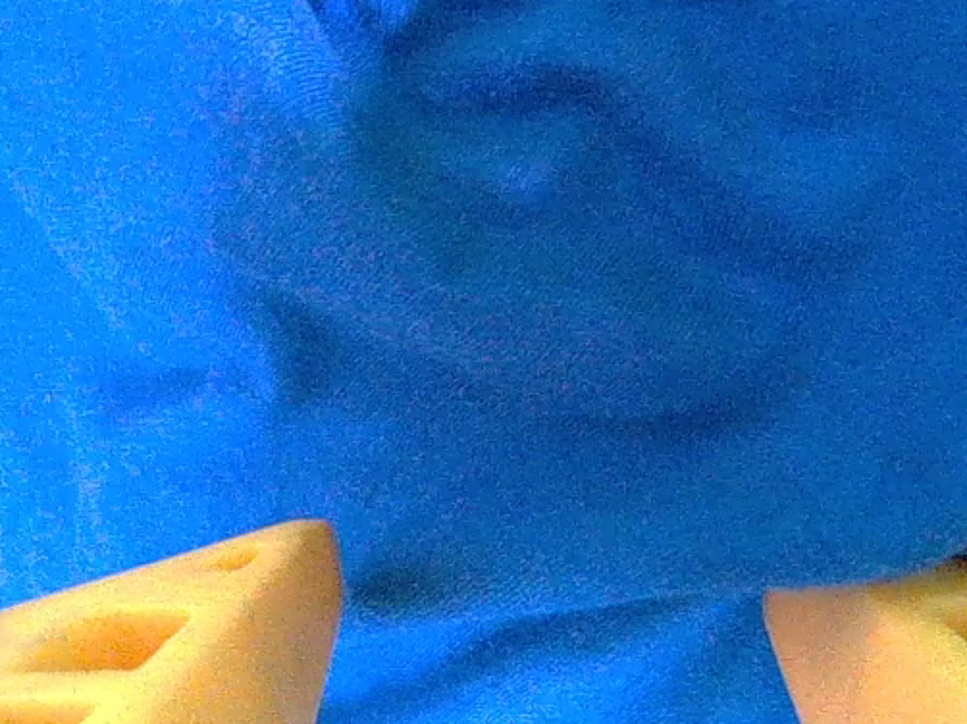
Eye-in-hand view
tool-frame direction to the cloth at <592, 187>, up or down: Up.
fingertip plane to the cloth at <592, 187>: 19 millimeters.
